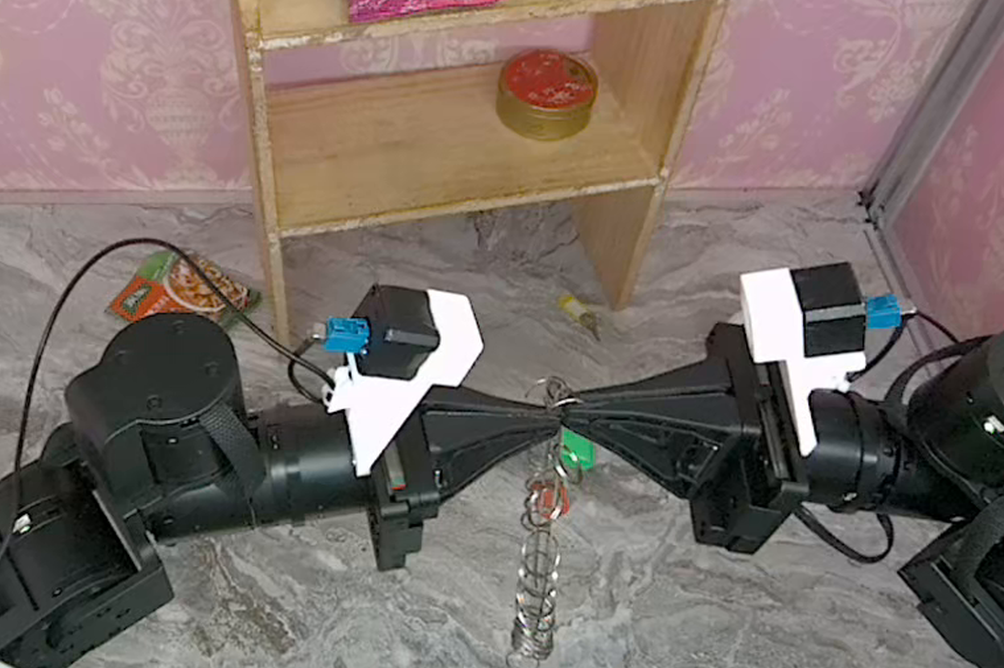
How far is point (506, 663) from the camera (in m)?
0.865
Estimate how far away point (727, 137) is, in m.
1.211
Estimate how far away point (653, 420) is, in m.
0.476
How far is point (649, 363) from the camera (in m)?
1.076
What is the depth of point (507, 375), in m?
1.061
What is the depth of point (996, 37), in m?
1.052
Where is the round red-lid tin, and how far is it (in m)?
(547, 97), 0.980 m
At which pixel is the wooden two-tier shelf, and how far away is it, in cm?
(550, 40), 109.1 cm
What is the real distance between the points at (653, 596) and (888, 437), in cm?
47.7
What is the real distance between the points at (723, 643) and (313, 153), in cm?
59.3
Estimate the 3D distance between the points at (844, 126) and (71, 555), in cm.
108.7
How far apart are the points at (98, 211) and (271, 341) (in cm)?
86.6
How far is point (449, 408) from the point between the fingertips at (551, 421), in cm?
6.0
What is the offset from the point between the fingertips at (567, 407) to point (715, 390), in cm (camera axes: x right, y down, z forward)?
6.8, -1.1, -1.9
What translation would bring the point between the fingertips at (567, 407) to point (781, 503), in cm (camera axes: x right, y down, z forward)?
8.9, 3.9, -4.4
